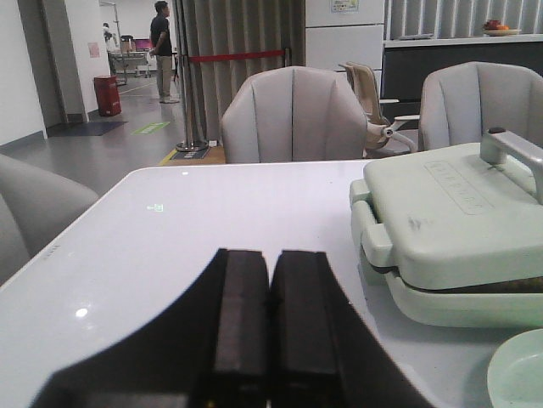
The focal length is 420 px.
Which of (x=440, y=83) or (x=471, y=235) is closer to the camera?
(x=471, y=235)

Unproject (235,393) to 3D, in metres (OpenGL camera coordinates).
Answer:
(-0.007, -0.036, -0.075)

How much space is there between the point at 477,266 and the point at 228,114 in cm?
120.5

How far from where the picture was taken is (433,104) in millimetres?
1319

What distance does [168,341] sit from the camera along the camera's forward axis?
0.248 feet

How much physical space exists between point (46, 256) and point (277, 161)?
3.464 feet

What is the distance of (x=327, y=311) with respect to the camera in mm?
89

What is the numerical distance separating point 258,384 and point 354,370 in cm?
1.7

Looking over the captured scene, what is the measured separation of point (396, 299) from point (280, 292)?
1.046 feet

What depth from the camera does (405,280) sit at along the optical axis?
1.209 feet

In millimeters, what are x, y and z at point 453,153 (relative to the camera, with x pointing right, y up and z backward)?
(225, 41, -521)

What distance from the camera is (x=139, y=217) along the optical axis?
0.70 meters

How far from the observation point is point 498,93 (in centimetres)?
128.0

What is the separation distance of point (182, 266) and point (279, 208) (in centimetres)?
22.3

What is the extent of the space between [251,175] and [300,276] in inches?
30.86

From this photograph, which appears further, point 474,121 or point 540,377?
point 474,121

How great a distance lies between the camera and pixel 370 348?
80 mm

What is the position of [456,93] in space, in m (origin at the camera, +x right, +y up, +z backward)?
(0.582, 0.295, -1.328)

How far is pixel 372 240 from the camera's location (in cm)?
40.3

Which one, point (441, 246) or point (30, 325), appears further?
point (30, 325)

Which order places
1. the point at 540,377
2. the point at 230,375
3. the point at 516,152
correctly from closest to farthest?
the point at 230,375, the point at 540,377, the point at 516,152

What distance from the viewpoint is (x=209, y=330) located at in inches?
3.15

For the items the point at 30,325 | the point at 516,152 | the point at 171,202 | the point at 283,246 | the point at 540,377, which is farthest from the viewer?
the point at 171,202
